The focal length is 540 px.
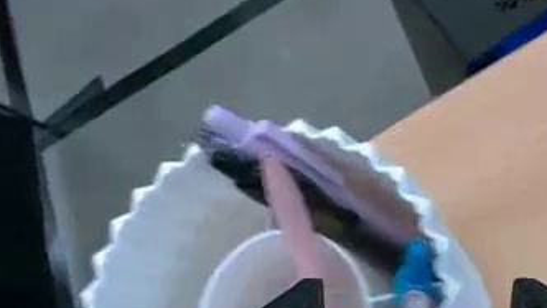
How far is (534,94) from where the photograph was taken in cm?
25.3

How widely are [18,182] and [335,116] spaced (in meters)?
0.911

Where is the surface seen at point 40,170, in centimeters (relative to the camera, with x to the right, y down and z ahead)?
(-66.5, 5.5, 170.1)

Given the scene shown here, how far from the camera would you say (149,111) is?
5.267 ft

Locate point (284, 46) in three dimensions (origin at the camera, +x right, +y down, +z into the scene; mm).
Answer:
(36, -279, 1460)

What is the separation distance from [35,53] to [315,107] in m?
1.063

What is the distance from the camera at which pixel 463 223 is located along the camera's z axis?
0.809 ft

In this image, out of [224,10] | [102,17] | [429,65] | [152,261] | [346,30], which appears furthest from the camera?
[102,17]

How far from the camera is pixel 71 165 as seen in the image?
65.81 inches

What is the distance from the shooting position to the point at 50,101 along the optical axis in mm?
1816

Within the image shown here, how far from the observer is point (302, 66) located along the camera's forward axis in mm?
1412

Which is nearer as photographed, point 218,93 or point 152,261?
point 152,261

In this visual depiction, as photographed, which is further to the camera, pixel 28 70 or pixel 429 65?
pixel 28 70

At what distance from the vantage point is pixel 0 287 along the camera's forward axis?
1388 mm

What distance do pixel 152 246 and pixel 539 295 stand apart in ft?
0.451

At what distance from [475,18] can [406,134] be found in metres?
0.396

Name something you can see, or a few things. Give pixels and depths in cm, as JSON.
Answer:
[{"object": "white ribbed cup", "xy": [157, 272], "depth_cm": 19.3}]

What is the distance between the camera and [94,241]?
1.530 metres
